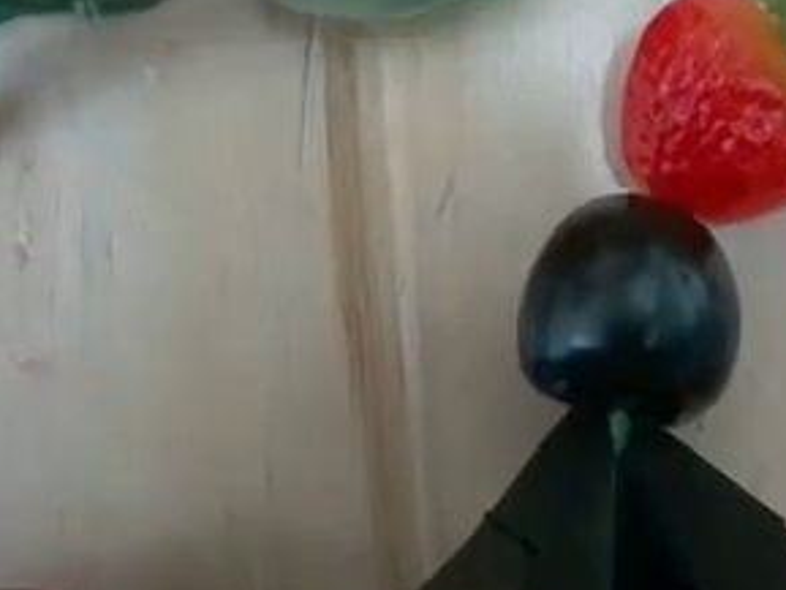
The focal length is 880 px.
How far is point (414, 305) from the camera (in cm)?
10.5
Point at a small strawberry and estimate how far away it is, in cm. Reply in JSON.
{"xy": [752, 96], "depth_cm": 9.3}
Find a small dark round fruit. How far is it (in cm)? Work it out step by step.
Position in the image: (632, 314)
Endpoints: (528, 285), (738, 327)
Span in pixels = √((738 - 528)² + (327 - 285)²) = 214 px
Physical span ≈ 2.4 cm
Depth = focal length × physical span / span in pixels = 880 × 2.4 / 214 = 9.9 cm
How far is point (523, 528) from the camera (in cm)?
7.4
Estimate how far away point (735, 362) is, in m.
0.101
